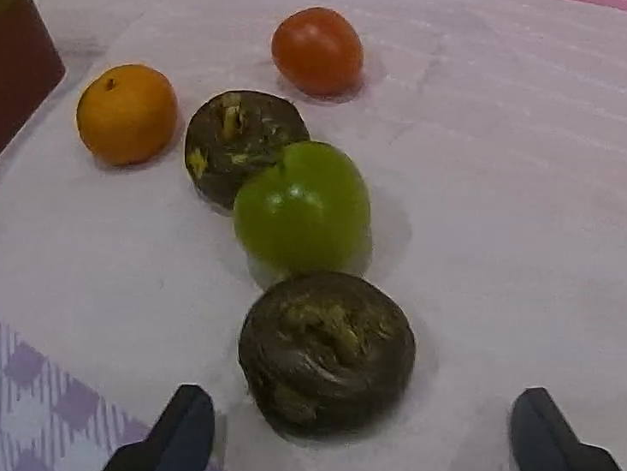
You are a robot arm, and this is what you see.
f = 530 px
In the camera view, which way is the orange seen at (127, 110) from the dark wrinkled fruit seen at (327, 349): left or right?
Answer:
left
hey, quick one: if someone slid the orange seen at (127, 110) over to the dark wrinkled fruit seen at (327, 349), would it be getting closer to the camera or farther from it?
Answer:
closer
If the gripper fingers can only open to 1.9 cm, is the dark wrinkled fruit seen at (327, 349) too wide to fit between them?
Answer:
yes
